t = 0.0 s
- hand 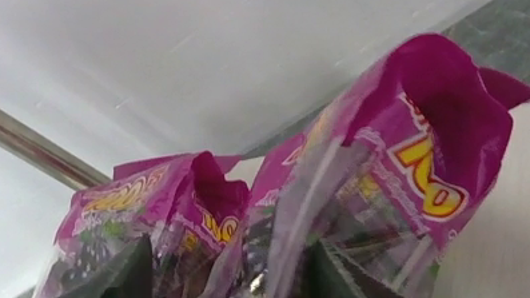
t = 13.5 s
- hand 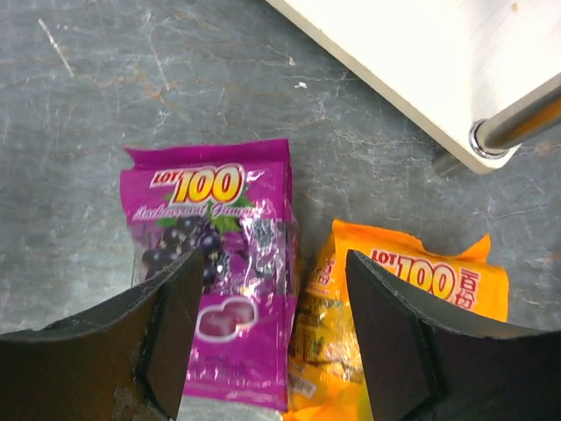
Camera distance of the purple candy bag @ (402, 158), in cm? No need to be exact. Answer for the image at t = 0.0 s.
About 15 cm

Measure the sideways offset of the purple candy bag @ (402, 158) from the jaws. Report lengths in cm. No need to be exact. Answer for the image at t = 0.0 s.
Right: 5 cm

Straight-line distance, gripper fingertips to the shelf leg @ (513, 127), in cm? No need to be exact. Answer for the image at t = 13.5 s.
About 18 cm

